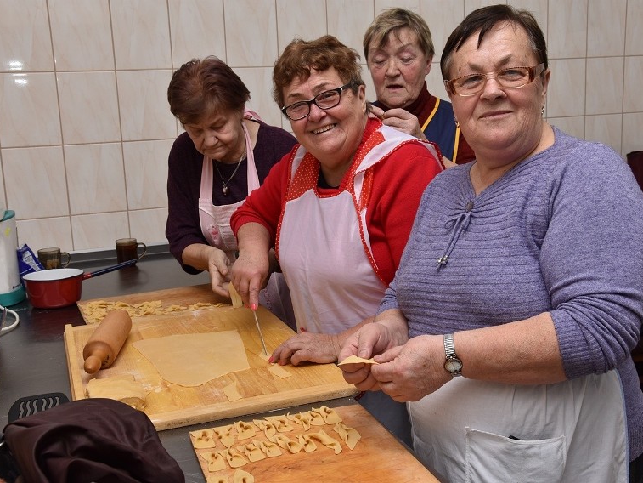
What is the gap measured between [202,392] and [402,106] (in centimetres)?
130

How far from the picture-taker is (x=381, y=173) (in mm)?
1606

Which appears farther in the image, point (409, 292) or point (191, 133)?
point (191, 133)

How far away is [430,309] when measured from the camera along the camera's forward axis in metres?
1.31

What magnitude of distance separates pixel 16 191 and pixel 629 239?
2.52 meters

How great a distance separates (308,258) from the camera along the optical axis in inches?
67.1

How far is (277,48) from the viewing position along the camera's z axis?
312cm

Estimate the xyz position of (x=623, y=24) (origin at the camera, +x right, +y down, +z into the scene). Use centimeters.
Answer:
(161, -115, 358)

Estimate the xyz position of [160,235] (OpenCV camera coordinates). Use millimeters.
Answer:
(-736, -29, 3103)

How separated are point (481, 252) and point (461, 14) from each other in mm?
2475

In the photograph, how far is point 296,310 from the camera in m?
1.83

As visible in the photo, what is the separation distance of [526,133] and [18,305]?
1.75m

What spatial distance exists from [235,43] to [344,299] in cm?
178

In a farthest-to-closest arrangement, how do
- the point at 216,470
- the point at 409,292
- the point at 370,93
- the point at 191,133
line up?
the point at 370,93 → the point at 191,133 → the point at 409,292 → the point at 216,470

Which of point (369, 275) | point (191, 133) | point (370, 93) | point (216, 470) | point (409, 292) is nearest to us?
point (216, 470)

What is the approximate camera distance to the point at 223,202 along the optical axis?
2.27m

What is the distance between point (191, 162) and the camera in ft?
7.52

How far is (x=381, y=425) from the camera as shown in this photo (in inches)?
47.9

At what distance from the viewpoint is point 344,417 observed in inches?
49.9

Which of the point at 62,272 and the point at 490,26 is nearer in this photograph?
the point at 490,26

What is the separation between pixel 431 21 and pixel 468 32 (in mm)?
2187

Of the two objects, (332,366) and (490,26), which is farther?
(332,366)

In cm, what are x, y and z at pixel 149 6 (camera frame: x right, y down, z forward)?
(-74, -100, 291)
